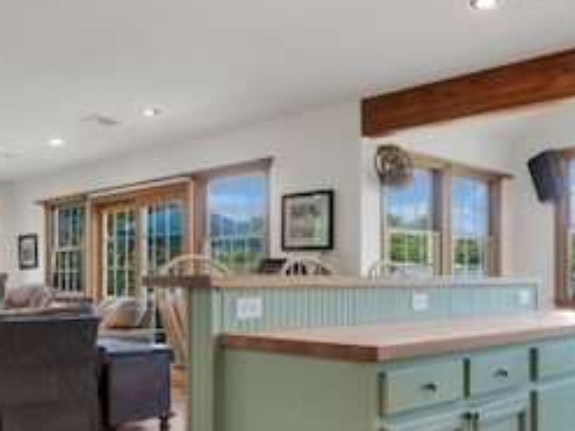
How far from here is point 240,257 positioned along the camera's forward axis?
21.9 ft

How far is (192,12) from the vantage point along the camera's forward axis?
3709mm

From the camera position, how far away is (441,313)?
3.27m

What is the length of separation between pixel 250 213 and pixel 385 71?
2211mm

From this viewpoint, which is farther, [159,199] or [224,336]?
[159,199]

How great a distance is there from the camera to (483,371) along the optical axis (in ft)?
7.60

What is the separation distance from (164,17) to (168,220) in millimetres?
3984

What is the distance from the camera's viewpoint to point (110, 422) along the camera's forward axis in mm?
4621

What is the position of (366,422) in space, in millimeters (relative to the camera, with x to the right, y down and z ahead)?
(213, 566, 1898)

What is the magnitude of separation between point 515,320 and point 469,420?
0.97 meters

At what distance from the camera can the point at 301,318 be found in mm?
2509

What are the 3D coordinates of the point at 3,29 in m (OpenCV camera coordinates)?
(-1.55, -1.00, 3.87)

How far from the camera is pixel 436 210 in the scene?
6.47m

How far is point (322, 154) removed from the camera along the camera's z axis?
5.86m

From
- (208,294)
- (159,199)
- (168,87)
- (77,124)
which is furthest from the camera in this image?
(159,199)

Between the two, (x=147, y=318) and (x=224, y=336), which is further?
(x=147, y=318)

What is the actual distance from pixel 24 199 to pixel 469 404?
856 cm

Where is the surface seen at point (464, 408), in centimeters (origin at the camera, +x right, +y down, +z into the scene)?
(56, 61, 222)

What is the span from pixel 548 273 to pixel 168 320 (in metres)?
5.15

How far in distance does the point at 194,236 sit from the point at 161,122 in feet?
4.45

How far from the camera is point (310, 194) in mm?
5886

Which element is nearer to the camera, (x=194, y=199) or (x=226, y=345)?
(x=226, y=345)

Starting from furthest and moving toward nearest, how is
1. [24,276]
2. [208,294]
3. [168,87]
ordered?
[24,276] → [168,87] → [208,294]
